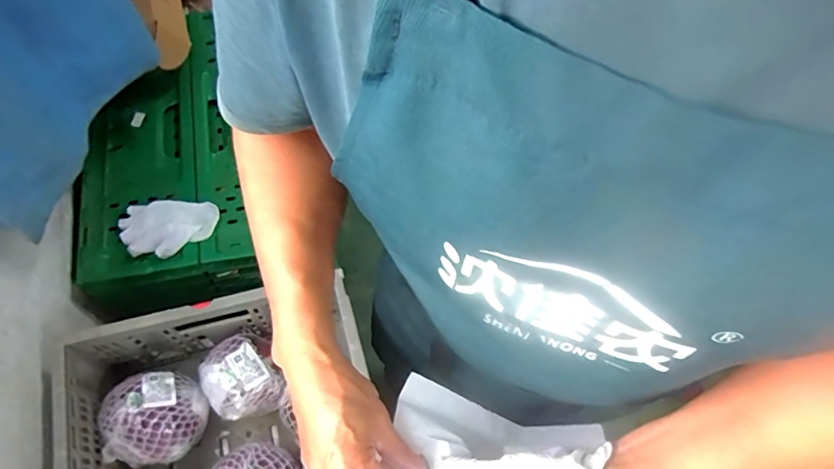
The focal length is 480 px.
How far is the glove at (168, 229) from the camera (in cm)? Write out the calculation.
Edges: (117, 224), (217, 224)
Actual span ≈ 16.9 cm
Apparent span = 217 − 117 = 100 px
Distance from the camera = focal length × actual span ÷ apparent span = 480 × 16.9 ÷ 100 = 81.1 cm
